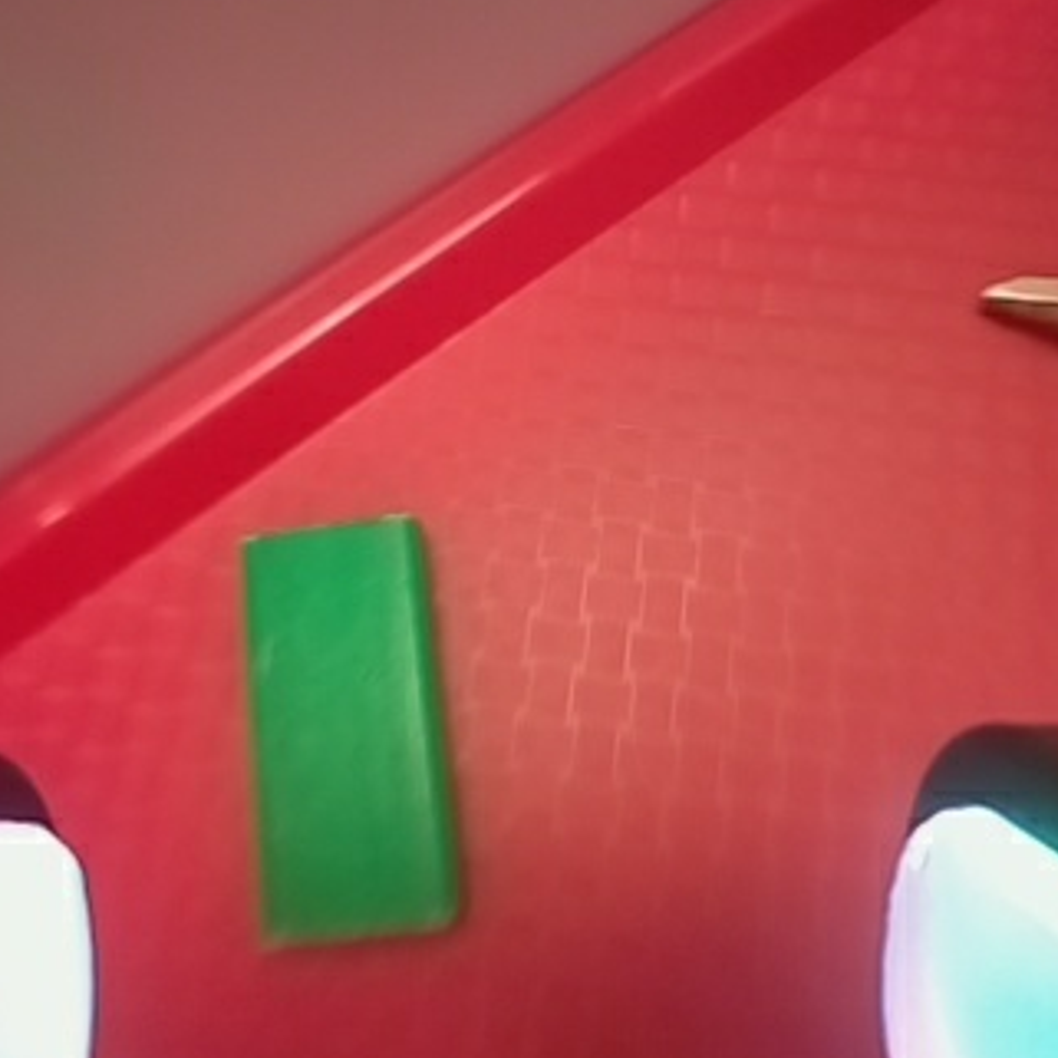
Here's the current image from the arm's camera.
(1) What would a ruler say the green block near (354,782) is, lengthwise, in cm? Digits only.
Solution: 6.4
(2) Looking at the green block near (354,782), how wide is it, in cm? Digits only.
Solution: 3.1
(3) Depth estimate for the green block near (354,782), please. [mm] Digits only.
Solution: 171
